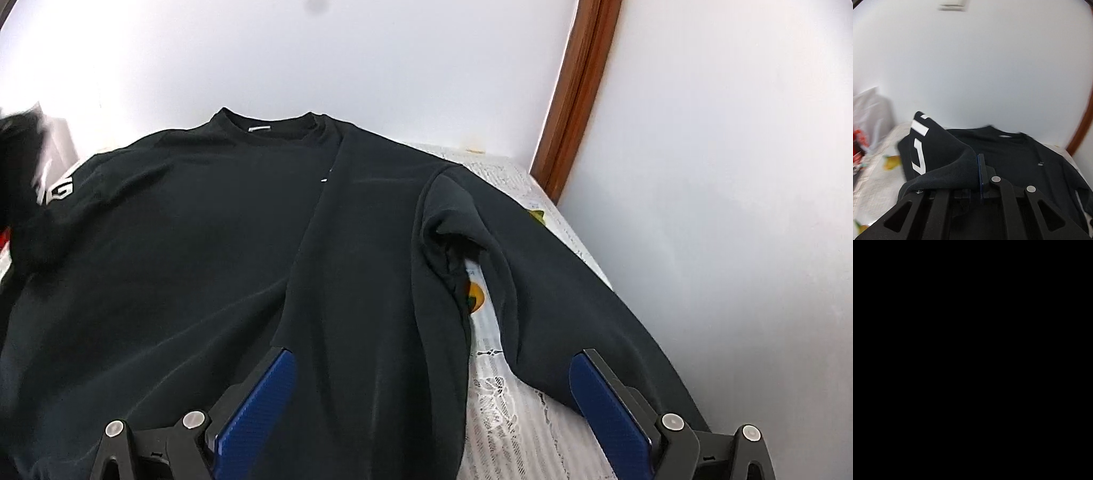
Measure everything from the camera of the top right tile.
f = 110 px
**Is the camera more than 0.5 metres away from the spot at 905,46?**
no

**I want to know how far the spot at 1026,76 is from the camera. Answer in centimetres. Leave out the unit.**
34

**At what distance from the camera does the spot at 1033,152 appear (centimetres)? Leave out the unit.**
39

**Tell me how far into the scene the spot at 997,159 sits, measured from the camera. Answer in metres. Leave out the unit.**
0.32

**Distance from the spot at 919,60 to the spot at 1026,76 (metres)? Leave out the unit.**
0.37

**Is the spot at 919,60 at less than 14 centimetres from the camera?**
no

